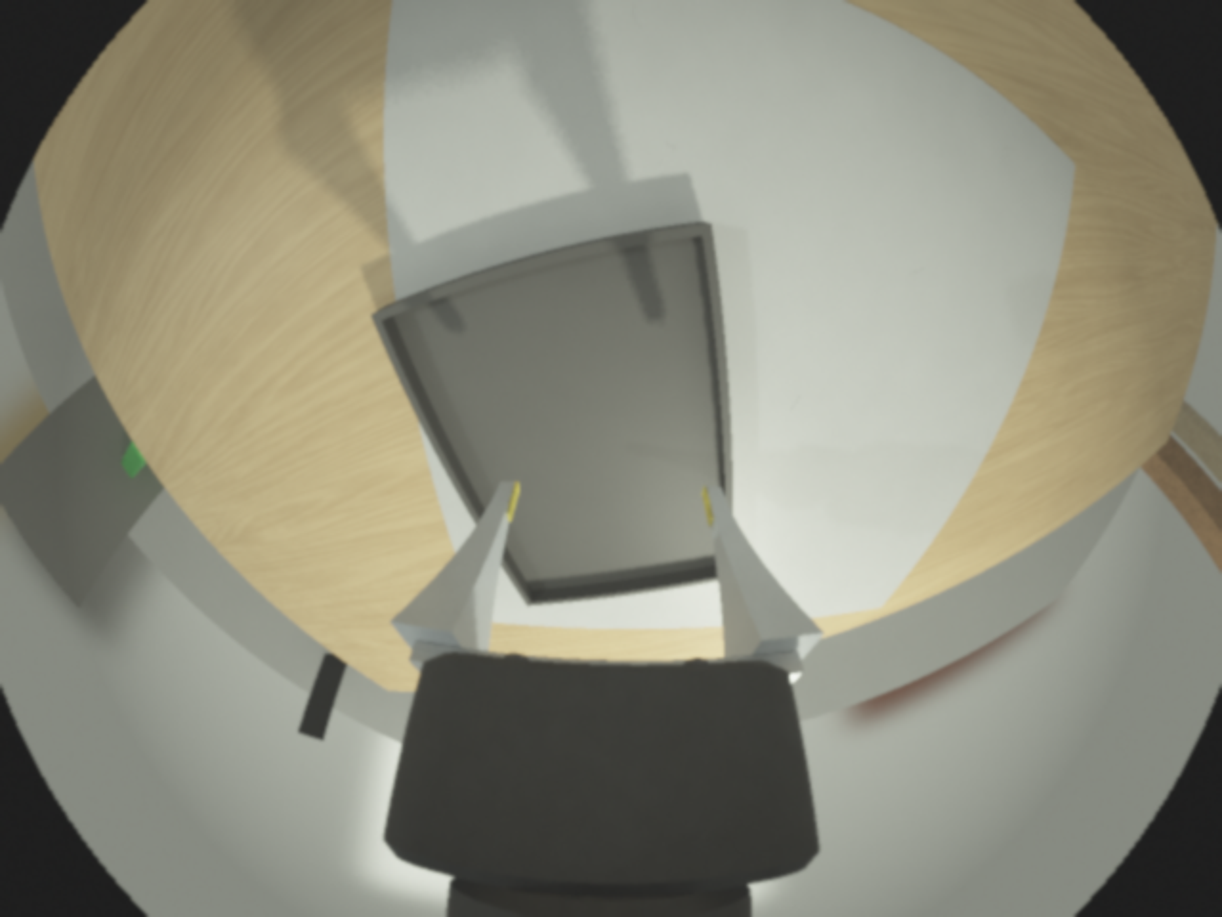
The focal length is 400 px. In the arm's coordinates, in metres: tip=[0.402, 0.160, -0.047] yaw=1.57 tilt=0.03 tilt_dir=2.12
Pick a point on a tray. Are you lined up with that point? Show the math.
Tray: at (581, 405)
Spot straight below the gripper: (609, 429)
Error right in the image ≈ -0.011 m
Error up in the image ≈ 0.011 m
Image right, in the arm's axes = (cos(yaw), sin(yaw)) = (cos(1.57), sin(1.57)) = (0.001, 1.000)
Image up, in the arm's axes = (-sin(yaw), cos(yaw)) = (-1.000, 0.001)
Move = error right * image right + error up * image up = -0.011 * (0.001, 1.000) + 0.011 * (-1.000, 0.001) = (-0.011, -0.011) m
Target = tip + move = (0.402, 0.160) + (-0.011, -0.011) = (0.391, 0.149) m
Length of the move = sqrt((-0.011)^2 + (-0.011)^2) = 0.016 m
Lined up (within 0.02 m)? 0.016 < 0.02, so yes
